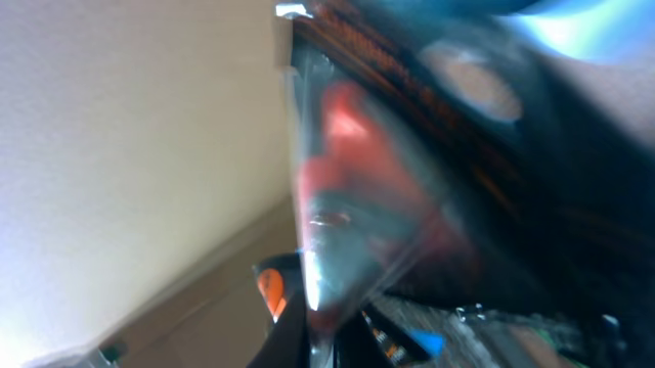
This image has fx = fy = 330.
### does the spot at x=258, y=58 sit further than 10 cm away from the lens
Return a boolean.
True

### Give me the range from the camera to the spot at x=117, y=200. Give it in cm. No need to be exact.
36 cm.

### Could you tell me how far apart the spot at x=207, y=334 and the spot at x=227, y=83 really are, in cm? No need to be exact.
71 cm.

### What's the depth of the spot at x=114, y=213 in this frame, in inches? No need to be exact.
15 in.

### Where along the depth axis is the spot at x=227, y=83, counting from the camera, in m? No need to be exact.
0.30 m.

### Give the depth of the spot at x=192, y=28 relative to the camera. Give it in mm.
223 mm.

